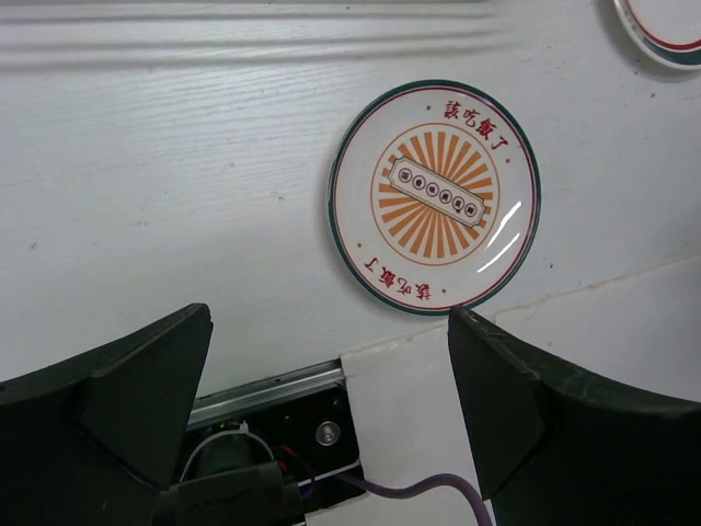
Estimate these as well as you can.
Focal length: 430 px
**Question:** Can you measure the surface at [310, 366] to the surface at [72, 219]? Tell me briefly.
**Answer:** My estimate is 7.9 inches.

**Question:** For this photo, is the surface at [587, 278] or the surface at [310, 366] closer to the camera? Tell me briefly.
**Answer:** The surface at [310, 366] is closer.

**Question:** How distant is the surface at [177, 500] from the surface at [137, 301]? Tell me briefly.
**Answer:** ~5.7 inches

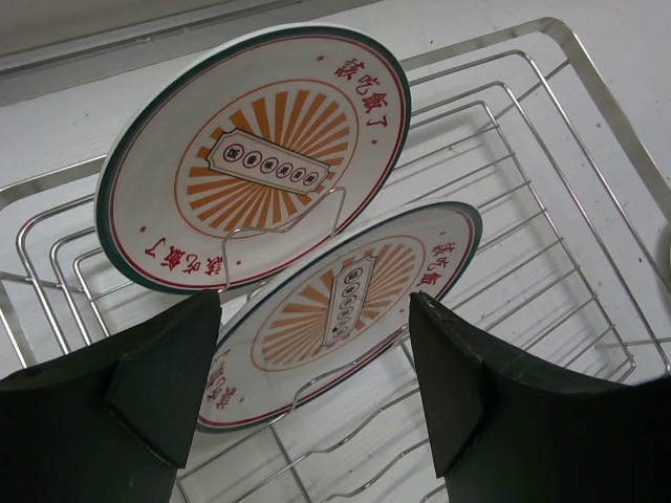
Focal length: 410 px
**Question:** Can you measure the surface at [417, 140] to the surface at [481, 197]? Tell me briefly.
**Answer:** My estimate is 3.2 inches.

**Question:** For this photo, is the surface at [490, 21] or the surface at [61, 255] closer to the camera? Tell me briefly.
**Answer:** The surface at [61, 255] is closer.

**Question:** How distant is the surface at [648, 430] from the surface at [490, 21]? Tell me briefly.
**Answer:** ~20.3 inches

